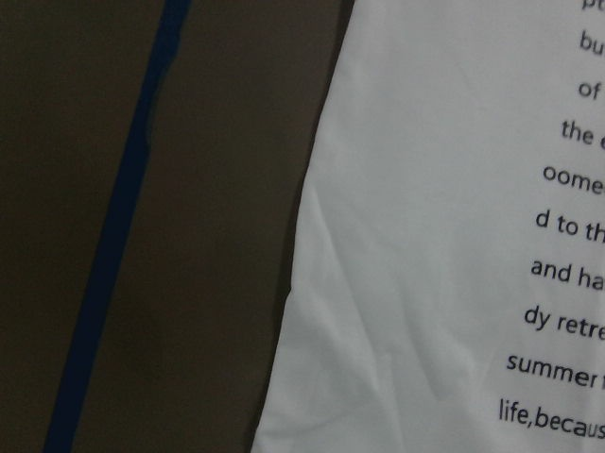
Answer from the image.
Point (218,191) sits 18.4 cm from the camera.
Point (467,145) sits 19.8 cm from the camera.
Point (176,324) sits 17.9 cm from the camera.
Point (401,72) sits 19.5 cm from the camera.
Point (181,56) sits 18.4 cm from the camera.
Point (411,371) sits 19.3 cm from the camera.
